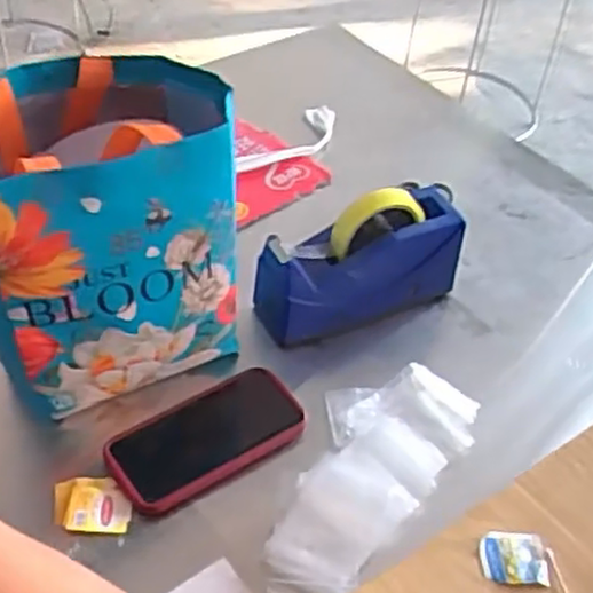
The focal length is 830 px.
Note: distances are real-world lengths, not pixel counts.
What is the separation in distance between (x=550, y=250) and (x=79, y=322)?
1.819 feet

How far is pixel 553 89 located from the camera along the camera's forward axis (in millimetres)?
2262

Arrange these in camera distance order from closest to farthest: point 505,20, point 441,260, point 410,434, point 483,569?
1. point 483,569
2. point 410,434
3. point 441,260
4. point 505,20

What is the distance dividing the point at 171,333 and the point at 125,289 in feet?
0.239

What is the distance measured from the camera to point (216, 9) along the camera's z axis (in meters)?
2.431

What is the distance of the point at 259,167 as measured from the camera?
1032mm

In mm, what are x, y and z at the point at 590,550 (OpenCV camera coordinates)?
(223, 192, 618)

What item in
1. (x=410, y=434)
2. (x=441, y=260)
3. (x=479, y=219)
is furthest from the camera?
(x=479, y=219)

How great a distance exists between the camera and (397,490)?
0.682 metres

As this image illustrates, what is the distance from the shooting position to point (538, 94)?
7.131 feet

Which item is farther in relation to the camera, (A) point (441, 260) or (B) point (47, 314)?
(A) point (441, 260)

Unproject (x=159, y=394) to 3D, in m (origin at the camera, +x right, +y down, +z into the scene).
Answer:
(-0.130, 0.093, 0.787)

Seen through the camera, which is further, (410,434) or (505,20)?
(505,20)

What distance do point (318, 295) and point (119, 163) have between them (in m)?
0.258

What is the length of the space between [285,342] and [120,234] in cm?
23.6

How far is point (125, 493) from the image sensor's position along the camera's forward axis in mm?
685

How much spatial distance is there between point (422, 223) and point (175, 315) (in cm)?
26.3

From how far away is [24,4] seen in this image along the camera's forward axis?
242.1 centimetres

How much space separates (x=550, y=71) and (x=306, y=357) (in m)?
1.694

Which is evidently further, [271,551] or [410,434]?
[410,434]

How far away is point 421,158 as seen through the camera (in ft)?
3.581

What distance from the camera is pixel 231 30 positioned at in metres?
2.391

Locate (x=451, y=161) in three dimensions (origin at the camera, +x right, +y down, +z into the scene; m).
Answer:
(0.205, -0.177, 1.115)
